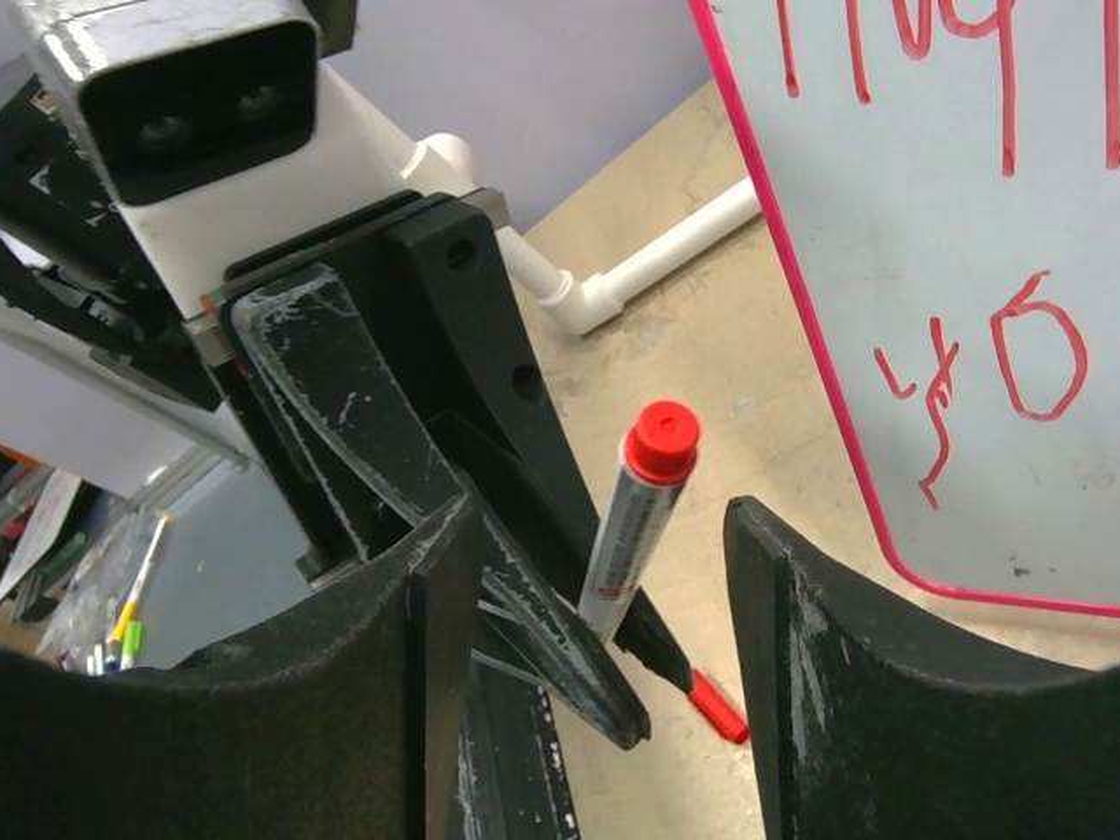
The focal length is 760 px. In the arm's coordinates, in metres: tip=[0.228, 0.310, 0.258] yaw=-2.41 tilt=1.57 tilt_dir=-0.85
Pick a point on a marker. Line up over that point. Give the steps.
Marker: pixel (657, 450)
Spot straight below the gripper: (606, 567)
Offset right in the image ~ 0.035 m
Offset up in the image ~ -0.015 m, after correcting for the viewing angle (in raw pixels, the point is above the landing spot)
Image right, in the arm's axes = (cos(yaw), sin(yaw)) = (cos(-2.41), sin(-2.41)) = (-0.744, -0.668)
Image up, in the arm's axes = (-sin(yaw), cos(yaw)) = (0.668, -0.744)
Move = offset right * image right + offset up * image up = 0.035 * (-0.744, -0.668) + (-0.015) * (0.668, -0.744) = (-0.036, -0.012) m
New position = tip + move = (0.228, 0.310) + (-0.036, -0.012) = (0.192, 0.298) m
Distance to move = sqrt((-0.036)**2 + (-0.012)**2) = 0.038 m
Lined up before the move (within 0.02 m)? 0.038 >= 0.02, so no
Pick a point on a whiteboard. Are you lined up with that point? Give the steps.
Whiteboard: pixel (1043, 170)
Spot straight below the gripper: (606, 567)
Offset right in the image ~ 0.114 m
Offset up in the image ~ 0.105 m
Image right, in the arm's axes = (cos(yaw), sin(yaw)) = (cos(-2.41), sin(-2.41)) = (-0.744, -0.668)
Image up, in the arm's axes = (-sin(yaw), cos(yaw)) = (0.668, -0.744)
Move = offset right * image right + offset up * image up = 0.114 * (-0.744, -0.668) + 0.105 * (0.668, -0.744) = (-0.015, -0.154) m
New position = tip + move = (0.228, 0.310) + (-0.015, -0.154) = (0.213, 0.156) m
Distance to move = sqrt((-0.015)**2 + (-0.154)**2) = 0.155 m
Lined up (within 0.02 m)? 0.155 >= 0.02, so no
